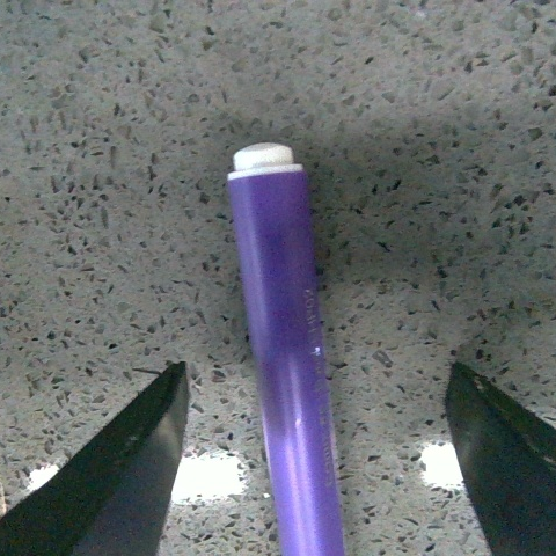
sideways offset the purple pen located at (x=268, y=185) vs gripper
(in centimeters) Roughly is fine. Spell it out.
one centimetre left

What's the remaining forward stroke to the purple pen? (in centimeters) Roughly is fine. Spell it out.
one centimetre

